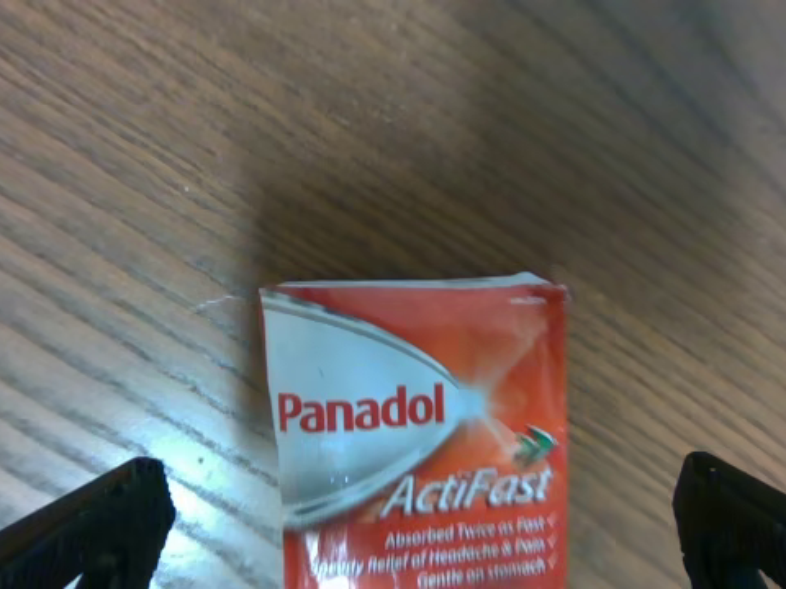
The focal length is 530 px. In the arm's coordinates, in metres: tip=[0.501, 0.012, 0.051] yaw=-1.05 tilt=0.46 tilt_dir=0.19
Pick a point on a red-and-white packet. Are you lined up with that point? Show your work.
Red-and-white packet: pixel (418, 365)
Going straight down, the gripper lands at: (389, 445)
Offset right in the picture ≈ 0.005 m
Offset up in the picture ≈ 0.018 m
Picture right, in the arm's axes = (cos(yaw), sin(yaw)) = (cos(-1.05), sin(-1.05)) = (0.498, -0.867)
Picture up, in the arm's axes = (-sin(yaw), cos(yaw)) = (0.867, 0.498)
Move = offset right · picture right + offset up · picture up = 0.005 · (0.498, -0.867) + 0.018 · (0.867, 0.498) = (0.018, 0.005) m
Target = tip + move = (0.501, 0.012) + (0.018, 0.005) = (0.519, 0.017) m
Length of the move = √(0.018² + 0.005²) = 0.019 m
Lined up (within 0.02 m)? 0.019 < 0.02, so yes
